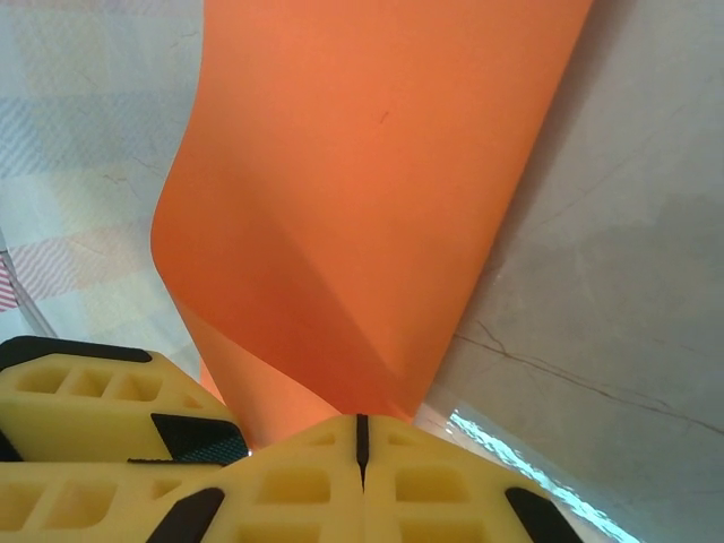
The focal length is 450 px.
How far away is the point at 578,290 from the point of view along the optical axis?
69mm

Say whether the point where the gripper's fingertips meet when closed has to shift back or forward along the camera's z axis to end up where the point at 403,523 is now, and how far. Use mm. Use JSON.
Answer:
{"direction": "back", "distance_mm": 37}

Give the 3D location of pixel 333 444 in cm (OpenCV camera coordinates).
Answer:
(-0.4, 3.0, 7.7)

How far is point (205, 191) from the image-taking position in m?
0.136

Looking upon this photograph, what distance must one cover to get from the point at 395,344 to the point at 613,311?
46 millimetres

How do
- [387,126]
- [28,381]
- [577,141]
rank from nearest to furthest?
[577,141], [387,126], [28,381]

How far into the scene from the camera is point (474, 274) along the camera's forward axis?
81mm

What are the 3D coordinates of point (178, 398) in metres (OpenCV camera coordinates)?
(-0.048, 0.034, 0.118)

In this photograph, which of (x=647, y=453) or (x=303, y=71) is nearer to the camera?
(x=647, y=453)

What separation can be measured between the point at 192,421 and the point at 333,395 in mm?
37

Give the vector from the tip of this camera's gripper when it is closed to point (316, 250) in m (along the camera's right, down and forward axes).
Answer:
(-0.011, -0.041, 0.016)

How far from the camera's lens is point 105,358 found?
0.126 metres

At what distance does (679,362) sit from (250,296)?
108 mm

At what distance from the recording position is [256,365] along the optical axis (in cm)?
13.6

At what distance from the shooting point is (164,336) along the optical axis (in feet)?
0.696

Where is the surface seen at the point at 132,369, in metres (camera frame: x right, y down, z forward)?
(-0.063, 0.027, 0.124)

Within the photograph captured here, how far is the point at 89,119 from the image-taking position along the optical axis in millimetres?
189

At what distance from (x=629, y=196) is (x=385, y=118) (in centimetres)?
4.4

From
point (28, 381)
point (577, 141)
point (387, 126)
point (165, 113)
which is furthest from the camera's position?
point (165, 113)

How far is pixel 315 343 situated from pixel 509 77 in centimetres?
8.0

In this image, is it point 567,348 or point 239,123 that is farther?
point 239,123

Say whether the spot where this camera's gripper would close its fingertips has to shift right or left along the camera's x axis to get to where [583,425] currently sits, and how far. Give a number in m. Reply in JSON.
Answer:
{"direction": "right", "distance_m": 0.038}

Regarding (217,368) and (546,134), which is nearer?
(546,134)

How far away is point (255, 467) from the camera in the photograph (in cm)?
6.9

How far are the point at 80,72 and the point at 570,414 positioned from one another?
0.693 feet

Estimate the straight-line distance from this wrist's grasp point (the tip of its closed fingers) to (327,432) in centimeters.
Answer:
1.4

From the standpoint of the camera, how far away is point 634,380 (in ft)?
0.222
